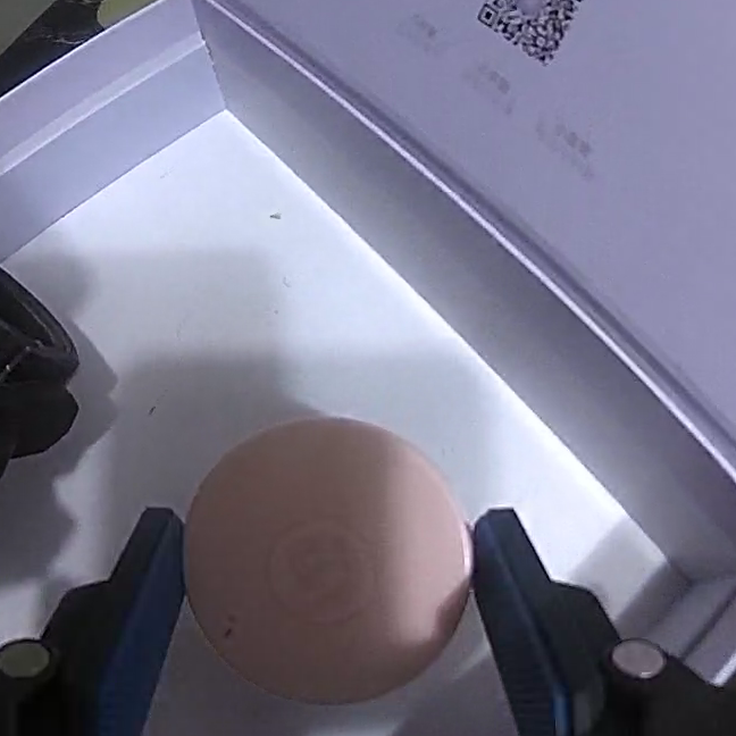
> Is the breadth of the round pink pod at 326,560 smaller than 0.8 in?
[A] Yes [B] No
B
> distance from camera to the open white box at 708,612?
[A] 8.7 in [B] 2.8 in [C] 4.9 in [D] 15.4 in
C
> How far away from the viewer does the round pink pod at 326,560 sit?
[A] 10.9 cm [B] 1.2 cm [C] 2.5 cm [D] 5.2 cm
A
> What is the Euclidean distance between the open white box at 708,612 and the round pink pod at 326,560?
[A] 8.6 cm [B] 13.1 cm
A
